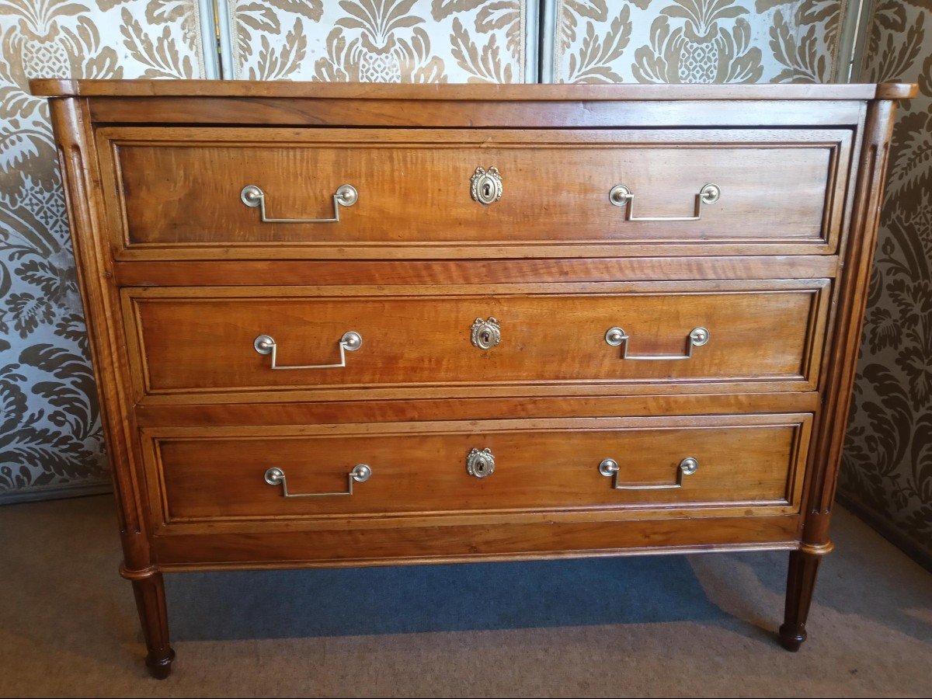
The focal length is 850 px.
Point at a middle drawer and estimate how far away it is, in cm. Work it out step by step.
Location: (475, 335)
Edge pixels: (134, 341), (822, 335)
Apparent size = sqrt((822 - 134)**2 + (341 - 335)**2) = 688 px
Real size ~ 100.2 cm
Distance = focal length * real size / apparent size = 850 * 100.2 / 688 = 123.8 cm
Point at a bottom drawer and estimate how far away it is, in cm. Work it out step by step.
Location: (479, 465)
Edge pixels: (153, 474), (805, 456)
Apparent size = sqrt((805 - 153)**2 + (474 - 456)**2) = 652 px
Real size ~ 99.1 cm
Distance = focal length * real size / apparent size = 850 * 99.1 / 652 = 129.2 cm
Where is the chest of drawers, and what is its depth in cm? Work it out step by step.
Location: (469, 315)
Edge pixels: (90, 321), (860, 308)
Apparent size = sqrt((860 - 90)**2 + (321 - 308)**2) = 770 px
Real size ~ 111.1 cm
Distance = focal length * real size / apparent size = 850 * 111.1 / 770 = 122.6 cm
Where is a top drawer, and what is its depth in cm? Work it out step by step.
Location: (444, 194)
Edge pixels: (109, 194), (842, 188)
Apparent size = sqrt((842 - 109)**2 + (194 - 188)**2) = 733 px
Real size ~ 102.2 cm
Distance = focal length * real size / apparent size = 850 * 102.2 / 733 = 118.5 cm
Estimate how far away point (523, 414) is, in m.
1.271
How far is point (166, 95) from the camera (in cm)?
112.0
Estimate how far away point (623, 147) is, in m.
1.186
